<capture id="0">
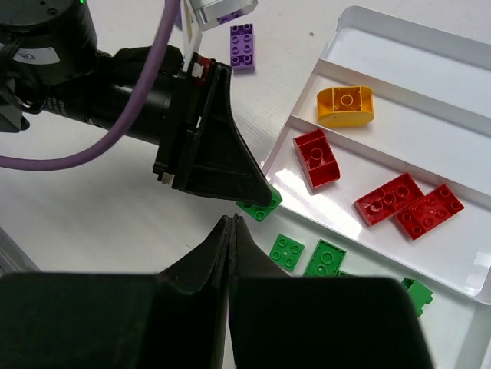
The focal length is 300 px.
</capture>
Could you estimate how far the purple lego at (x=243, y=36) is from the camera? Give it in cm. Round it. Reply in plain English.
It's roughly 40 centimetres from the lens.
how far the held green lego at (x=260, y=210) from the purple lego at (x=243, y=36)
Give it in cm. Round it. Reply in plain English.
About 26 centimetres.
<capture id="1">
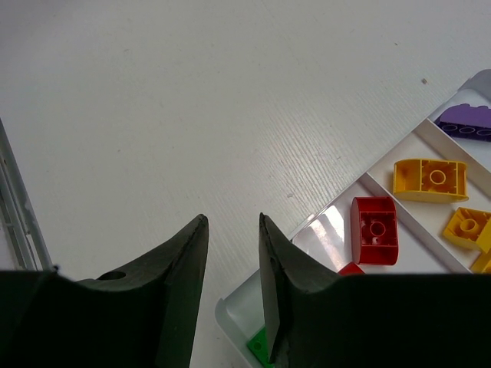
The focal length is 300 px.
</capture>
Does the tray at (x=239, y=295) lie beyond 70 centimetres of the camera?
No
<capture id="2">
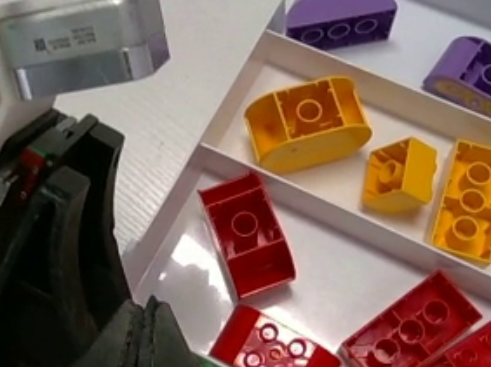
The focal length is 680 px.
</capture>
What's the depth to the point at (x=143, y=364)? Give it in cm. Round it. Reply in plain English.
I'd say 10 centimetres.
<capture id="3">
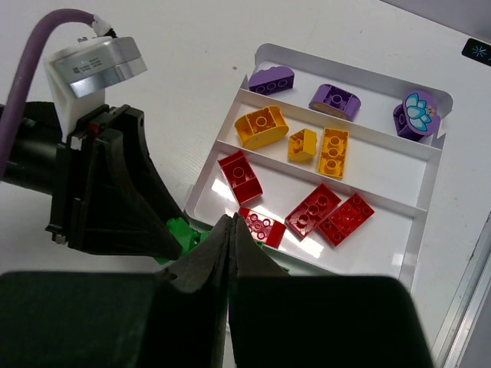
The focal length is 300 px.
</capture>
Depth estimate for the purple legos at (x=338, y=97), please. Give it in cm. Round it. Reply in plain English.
Estimated at 40 centimetres.
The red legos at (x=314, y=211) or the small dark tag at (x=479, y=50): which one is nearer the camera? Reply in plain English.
The red legos.
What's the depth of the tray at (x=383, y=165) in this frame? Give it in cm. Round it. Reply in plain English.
The camera is 39 centimetres from the tray at (x=383, y=165).
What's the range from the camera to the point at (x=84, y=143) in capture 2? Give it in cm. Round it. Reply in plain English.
Maybe 25 centimetres.
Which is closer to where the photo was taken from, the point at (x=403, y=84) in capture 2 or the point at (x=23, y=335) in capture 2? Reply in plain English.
That would be the point at (x=23, y=335) in capture 2.
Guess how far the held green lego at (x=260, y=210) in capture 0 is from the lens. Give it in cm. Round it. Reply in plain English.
Roughly 28 centimetres.
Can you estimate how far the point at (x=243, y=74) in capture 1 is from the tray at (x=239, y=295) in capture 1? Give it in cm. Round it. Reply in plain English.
About 26 centimetres, straight-line.
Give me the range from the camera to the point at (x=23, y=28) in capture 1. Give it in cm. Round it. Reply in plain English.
Roughly 45 centimetres.
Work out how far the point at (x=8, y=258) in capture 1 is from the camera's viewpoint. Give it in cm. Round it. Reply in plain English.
About 37 centimetres.
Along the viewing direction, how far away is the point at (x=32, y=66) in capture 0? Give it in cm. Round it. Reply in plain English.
Approximately 17 centimetres.
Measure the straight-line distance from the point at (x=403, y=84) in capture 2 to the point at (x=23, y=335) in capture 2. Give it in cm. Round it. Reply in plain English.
Best guess: 26 centimetres.
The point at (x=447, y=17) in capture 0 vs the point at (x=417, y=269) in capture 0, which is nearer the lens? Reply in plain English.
The point at (x=417, y=269) in capture 0 is nearer.
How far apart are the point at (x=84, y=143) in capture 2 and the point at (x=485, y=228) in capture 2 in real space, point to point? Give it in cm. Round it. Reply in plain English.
Close to 23 centimetres.
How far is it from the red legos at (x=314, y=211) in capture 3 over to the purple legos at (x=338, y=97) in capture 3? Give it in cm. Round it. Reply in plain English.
Somewhere around 16 centimetres.
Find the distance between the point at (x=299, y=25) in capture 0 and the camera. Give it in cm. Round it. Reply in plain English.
41 centimetres, roughly.
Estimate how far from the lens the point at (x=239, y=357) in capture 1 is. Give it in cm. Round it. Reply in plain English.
It's about 30 centimetres away.
